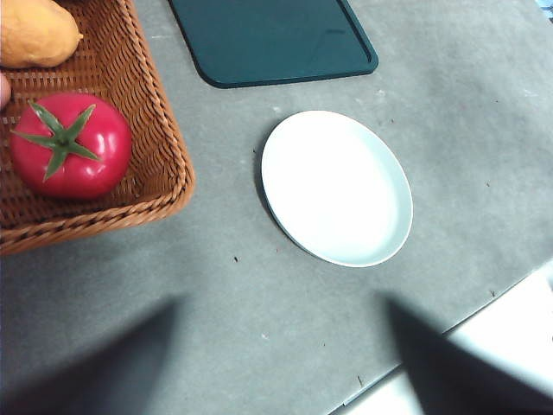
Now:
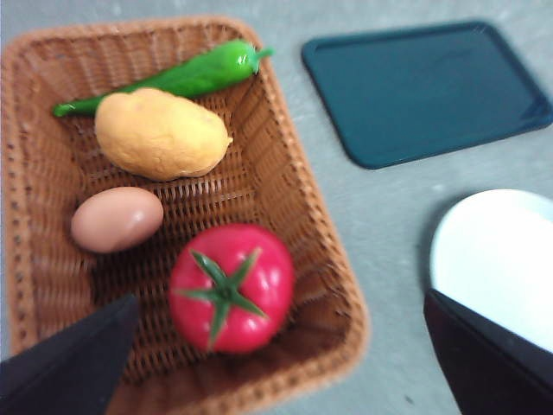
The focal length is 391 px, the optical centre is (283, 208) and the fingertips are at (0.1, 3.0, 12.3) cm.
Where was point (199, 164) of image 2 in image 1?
[47, 50]
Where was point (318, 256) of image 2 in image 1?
[158, 135]
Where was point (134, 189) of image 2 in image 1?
out of view
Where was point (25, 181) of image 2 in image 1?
out of view
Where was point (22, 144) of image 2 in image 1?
out of view
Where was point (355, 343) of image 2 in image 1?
[181, 192]
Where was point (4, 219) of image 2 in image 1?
out of view
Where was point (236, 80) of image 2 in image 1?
out of view
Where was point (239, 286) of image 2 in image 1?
[76, 137]
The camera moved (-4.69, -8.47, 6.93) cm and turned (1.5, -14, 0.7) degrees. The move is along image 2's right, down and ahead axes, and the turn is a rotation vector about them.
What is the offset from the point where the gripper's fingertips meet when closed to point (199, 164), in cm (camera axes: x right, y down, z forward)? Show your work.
Match in image 1: (47, 50)
Lens distortion: small
Without the rotation = (47, 50) rotated by (-1.5, 14, -0.7) degrees = (163, 80)
Shift in y = 80 - 164 = -84 px
Pixels from centre = 80 - 208 = -128 px
Depth = (focal length · move down - pixels from centre · move ahead) / shift = (391 · (-8.47) - (-128) · 6.93) / (-84) = (-3311.77 - (-887.04)) / (-84) = -2424.73 / (-84) = 28.9 cm
Right of the camera = (x - centre x) · depth / focal length = (199 - 283) · 28.9 / 391 = -6.2 cm
Down from the camera = (y - centre y) · depth / focal length = (164 - 208) · 28.9 / 391 = -3.3 cm
From the fingertips = (right, down, depth) - fingertips = (-6.2, -3.3, 28.9) - (0.1, 3.0, 12.3) = (-6.3, -6.3, 16.6) cm
Between the fingers? no
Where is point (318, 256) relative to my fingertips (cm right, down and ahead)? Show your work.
Match in image 1: (158, 135)
Lens distortion: small
Without the rotation = (158, 135) rotated by (-1.5, 14, -0.7) degrees = (257, 150)
Shift in y = 150 - 256 = -106 px
Pixels from centre = 150 - 208 = -58 px
Depth = (focal length · move down - pixels from centre · move ahead) / shift = (391 · (-8.47) - (-58) · 6.93) / (-106) = (-3311.77 - (-401.94)) / (-106) = -2909.83 / (-106) = 27.5 cm
Right of the camera = (x - centre x) · depth / focal length = (318 - 283) · 27.5 / 391 = 2.5 cm
Down from the camera = (y - centre y) · depth / focal length = (256 - 208) · 27.5 / 391 = 3.4 cm
From the fingertips = (right, down, depth) - fingertips = (2.5, 3.4, 27.5) - (0.1, 3.0, 12.3) = (2.4, 0.4, 15.2) cm
Between the fingers? no
